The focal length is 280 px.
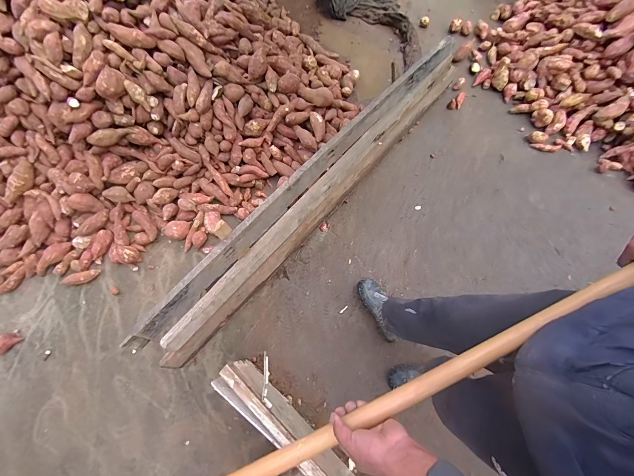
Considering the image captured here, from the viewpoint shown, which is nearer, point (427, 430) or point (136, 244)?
point (427, 430)

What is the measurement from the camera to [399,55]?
186.7cm

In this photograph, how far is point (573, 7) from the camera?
1720 mm

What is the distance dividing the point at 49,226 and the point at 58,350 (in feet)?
1.955

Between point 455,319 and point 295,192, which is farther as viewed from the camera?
point 295,192

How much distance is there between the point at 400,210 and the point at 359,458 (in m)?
1.188

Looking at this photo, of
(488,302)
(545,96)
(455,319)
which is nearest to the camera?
(488,302)

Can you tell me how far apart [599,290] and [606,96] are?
68.91 inches

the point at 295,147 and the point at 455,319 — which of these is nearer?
the point at 455,319

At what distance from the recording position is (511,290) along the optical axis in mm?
1289

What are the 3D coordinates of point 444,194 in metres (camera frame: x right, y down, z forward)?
(0.689, -0.234, 1.511)

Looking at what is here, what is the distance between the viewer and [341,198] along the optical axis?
1460 millimetres

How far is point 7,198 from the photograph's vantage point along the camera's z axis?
138.2 cm

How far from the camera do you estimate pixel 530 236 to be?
1.433 m

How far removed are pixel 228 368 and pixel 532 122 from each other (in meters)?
2.048

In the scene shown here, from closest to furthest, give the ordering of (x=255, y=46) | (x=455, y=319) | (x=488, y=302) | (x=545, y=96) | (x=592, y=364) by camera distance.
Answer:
1. (x=592, y=364)
2. (x=488, y=302)
3. (x=455, y=319)
4. (x=255, y=46)
5. (x=545, y=96)

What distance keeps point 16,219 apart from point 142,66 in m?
1.011

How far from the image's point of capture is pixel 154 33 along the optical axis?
4.146 ft

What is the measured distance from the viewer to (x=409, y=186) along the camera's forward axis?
1501mm

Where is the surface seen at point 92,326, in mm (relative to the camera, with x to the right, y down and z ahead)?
(-1077, 426, 1337)

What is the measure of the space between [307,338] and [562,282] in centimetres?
124.3

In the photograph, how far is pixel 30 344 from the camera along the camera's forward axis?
1.329 meters

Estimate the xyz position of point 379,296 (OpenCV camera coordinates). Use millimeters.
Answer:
(275, 255, 1223)
